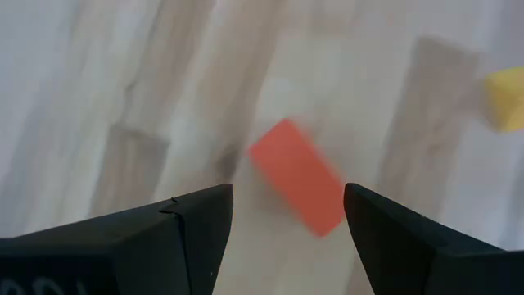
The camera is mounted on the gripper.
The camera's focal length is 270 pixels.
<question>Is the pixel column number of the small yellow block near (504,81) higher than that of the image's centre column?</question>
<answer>Yes.</answer>
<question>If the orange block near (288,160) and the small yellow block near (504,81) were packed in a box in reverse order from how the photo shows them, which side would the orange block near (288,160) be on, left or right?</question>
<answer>Right.</answer>
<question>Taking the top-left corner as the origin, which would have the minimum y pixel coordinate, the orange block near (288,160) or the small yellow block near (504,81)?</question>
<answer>The small yellow block.</answer>
